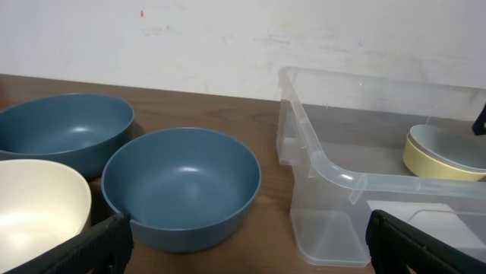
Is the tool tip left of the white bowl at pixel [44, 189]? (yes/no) No
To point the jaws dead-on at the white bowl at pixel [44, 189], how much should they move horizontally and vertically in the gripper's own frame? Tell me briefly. Move 0.211 m to the left and 0.089 m down.
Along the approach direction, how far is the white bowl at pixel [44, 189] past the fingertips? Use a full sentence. The remaining forward travel before the fingers are even with the white bowl at pixel [44, 189] is 0.135 m.
